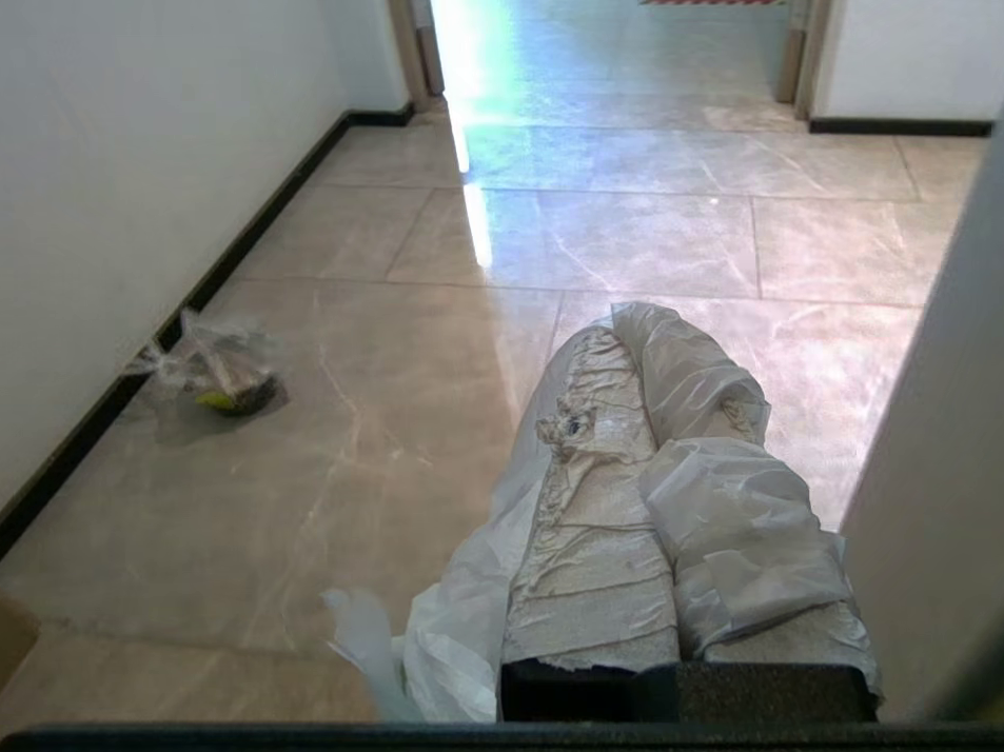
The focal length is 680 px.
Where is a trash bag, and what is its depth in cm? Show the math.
Position in the image: (214, 367)
Endpoints: (193, 399), (225, 323)
Size in pixels = √((225 − 193)² + (399 − 323)²) = 82 px
Actual size ≈ 14.2 cm
Depth = focal length × actual size ÷ size in pixels = 680 × 14.2 ÷ 82 = 117.8 cm
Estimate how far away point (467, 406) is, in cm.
123.0
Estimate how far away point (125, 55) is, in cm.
123.5
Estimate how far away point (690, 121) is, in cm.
202.0
